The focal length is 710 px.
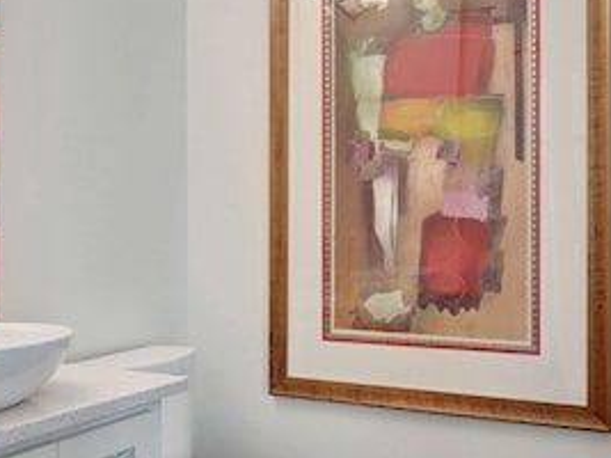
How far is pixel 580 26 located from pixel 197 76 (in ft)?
4.08

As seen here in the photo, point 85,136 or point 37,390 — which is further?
point 85,136

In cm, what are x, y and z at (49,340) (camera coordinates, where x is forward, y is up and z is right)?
(132, -21, -47)

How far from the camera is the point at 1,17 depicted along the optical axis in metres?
1.88

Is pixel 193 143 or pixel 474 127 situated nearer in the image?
pixel 474 127

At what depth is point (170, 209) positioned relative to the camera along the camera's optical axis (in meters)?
2.40

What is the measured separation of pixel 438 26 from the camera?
2.05m

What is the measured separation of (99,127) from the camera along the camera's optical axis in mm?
2136

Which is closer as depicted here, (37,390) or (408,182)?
(37,390)

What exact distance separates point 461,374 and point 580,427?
13.5 inches

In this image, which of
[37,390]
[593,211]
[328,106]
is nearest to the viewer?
[37,390]

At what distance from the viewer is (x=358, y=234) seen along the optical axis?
2.18m

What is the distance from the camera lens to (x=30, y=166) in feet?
6.35

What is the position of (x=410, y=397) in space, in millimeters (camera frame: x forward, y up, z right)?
(2072, -496, 312)

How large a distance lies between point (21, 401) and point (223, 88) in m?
1.35

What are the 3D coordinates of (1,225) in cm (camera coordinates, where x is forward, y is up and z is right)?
(186, 1, -77)

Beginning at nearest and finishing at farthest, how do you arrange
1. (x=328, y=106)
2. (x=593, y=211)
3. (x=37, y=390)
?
(x=37, y=390) < (x=593, y=211) < (x=328, y=106)

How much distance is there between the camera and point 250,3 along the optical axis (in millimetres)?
2386

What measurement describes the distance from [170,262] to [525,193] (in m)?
1.16

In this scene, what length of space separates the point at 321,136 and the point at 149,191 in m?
0.58

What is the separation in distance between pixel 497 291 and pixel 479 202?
0.84 ft

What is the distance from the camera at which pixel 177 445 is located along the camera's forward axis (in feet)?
6.52

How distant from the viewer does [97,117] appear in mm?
2129
